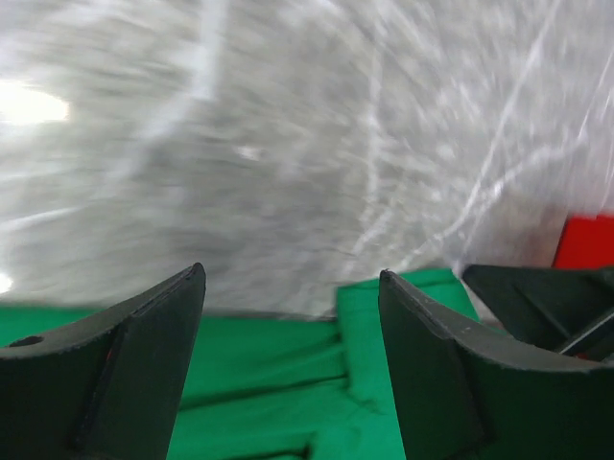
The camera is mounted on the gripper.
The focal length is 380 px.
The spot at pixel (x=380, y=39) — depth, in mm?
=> Roughly 240 mm
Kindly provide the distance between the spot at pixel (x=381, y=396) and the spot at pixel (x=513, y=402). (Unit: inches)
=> Roughly 9.8 in
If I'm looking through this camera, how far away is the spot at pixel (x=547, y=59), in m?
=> Roughly 0.326 m
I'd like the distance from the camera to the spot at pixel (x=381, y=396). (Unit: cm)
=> Roughly 28.0 cm
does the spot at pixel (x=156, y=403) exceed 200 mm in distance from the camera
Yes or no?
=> No
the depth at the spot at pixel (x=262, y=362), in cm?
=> Roughly 23.8 cm
